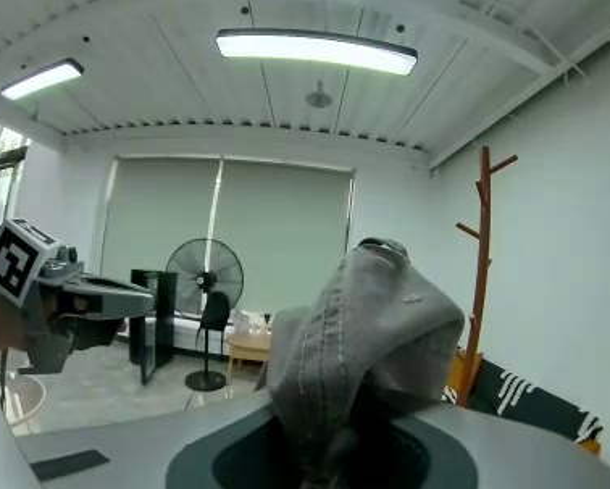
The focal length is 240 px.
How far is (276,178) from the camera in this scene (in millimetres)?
3192

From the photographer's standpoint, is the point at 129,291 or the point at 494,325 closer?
the point at 129,291

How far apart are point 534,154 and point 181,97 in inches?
133.85

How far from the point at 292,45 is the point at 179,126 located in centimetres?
241.9

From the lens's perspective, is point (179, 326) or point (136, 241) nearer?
point (179, 326)

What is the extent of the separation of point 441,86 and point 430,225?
170.2cm

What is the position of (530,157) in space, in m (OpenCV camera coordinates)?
(1.724, -0.721, 1.391)

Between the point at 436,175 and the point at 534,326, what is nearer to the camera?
the point at 534,326

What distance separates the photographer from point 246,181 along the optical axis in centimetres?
320.2

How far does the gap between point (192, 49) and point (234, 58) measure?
0.36m

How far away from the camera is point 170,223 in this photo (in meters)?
3.16

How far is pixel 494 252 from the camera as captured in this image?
1.73 metres

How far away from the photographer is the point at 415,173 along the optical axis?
2.99m

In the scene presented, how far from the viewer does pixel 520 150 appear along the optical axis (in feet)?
4.91

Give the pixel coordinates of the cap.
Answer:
(362, 330)

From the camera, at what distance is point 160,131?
3045 millimetres

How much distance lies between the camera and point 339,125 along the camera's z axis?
2711 millimetres

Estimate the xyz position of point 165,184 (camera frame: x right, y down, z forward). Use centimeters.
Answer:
(-196.3, -84.4, 322.4)
